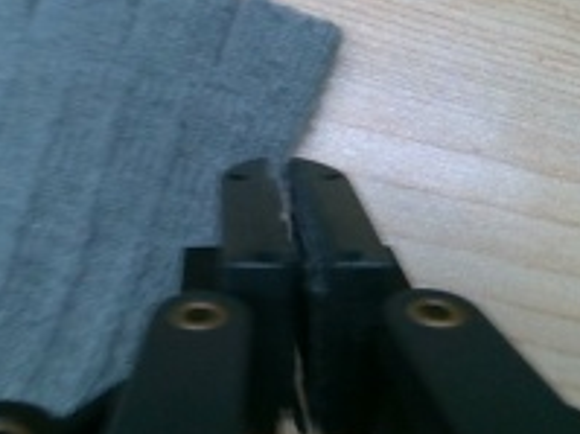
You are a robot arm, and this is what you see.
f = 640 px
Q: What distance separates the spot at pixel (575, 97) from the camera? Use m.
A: roughly 0.150 meters
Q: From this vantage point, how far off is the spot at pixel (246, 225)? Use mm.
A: roughly 84 millimeters
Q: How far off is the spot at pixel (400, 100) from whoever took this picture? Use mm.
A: roughly 146 millimeters
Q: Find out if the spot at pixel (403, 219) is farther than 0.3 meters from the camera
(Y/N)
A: N
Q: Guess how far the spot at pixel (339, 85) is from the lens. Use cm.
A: roughly 14.6 centimeters
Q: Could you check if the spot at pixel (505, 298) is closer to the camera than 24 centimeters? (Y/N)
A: Y
